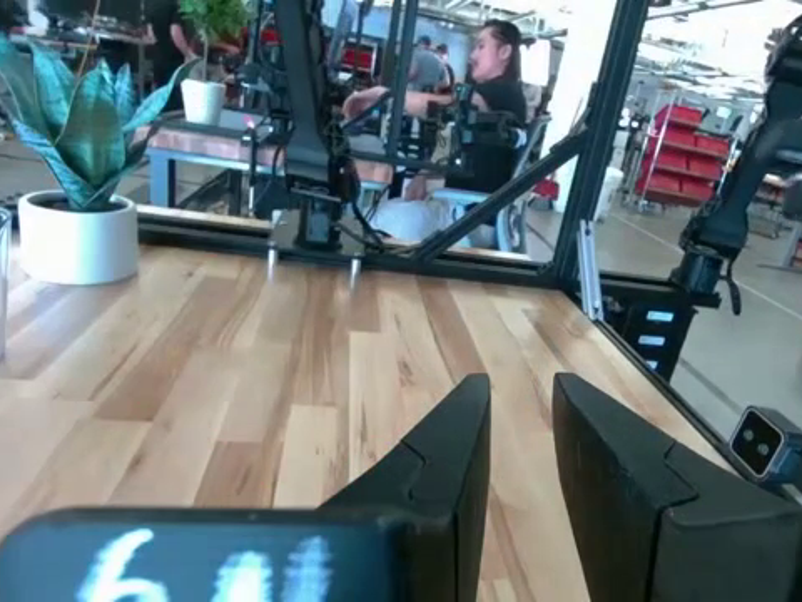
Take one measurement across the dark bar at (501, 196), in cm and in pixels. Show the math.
Real size: about 29.0 cm
Edge pixels: (417, 259), (588, 133)
Apparent size = sqrt((588 - 417)^2 + (259 - 133)^2) = 212 px
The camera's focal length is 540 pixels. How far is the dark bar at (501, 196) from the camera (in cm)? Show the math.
Depth = focal length * real size / apparent size = 540 * 29.0 / 212 = 73.9 cm
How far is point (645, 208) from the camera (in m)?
4.329
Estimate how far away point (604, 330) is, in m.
0.702
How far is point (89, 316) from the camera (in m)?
0.484
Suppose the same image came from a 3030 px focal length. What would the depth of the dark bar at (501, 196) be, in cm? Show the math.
Depth = focal length * real size / apparent size = 3030 * 29.0 / 212 = 414.5 cm
